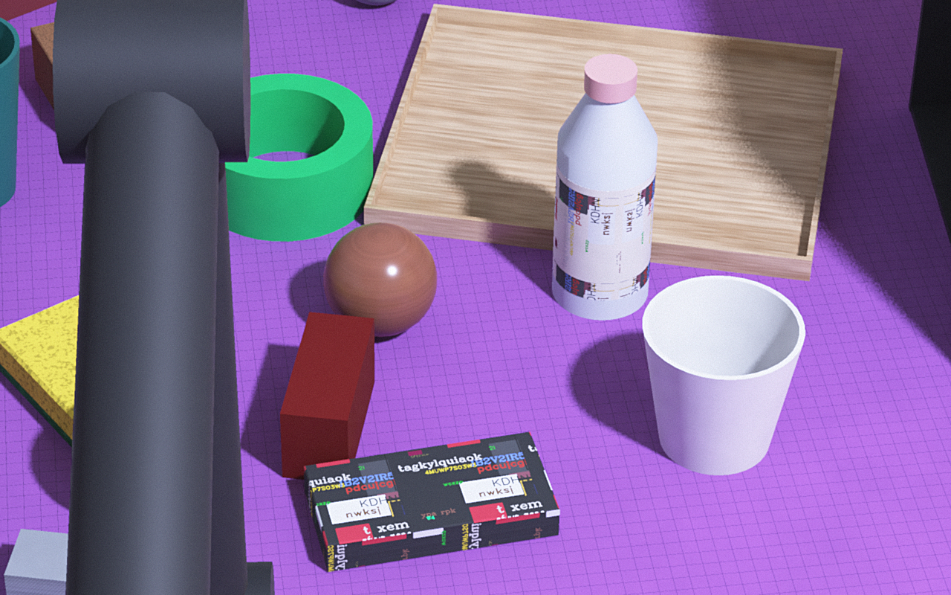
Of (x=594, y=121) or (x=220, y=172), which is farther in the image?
(x=594, y=121)

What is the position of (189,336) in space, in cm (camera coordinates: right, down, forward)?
(-10.3, 1.4, 107.0)

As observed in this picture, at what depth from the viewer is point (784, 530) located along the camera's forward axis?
162.3cm

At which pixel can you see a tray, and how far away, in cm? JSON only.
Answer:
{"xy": [696, 101], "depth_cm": 193.0}

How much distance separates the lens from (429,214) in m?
1.812

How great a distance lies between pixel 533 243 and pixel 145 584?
81.8 centimetres

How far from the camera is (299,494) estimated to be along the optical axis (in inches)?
64.59

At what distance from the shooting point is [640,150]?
1.695 m

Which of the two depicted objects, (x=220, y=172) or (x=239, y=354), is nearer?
(x=220, y=172)

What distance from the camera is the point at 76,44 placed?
1.110 meters

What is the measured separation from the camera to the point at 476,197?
1.847 meters

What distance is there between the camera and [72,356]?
5.535ft

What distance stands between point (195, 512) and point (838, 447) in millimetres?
703

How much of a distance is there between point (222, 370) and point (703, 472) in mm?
495

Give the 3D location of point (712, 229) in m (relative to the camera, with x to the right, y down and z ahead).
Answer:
(0.146, -0.042, 1.825)

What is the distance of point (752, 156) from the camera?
188.4 cm

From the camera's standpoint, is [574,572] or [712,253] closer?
[574,572]

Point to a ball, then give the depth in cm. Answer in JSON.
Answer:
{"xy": [381, 277], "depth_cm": 170.2}

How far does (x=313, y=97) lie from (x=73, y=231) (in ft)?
0.564
